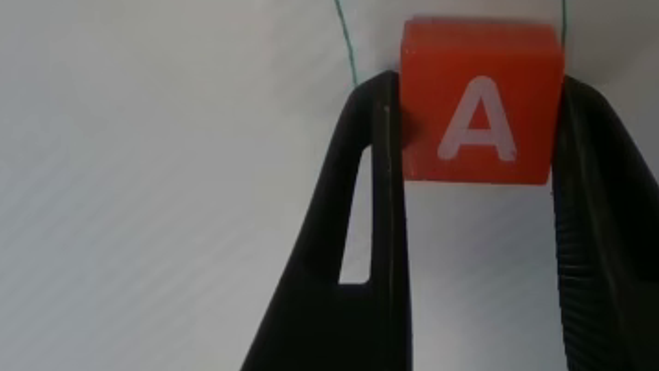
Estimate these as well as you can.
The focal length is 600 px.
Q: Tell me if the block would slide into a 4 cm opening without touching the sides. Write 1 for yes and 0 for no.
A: 1
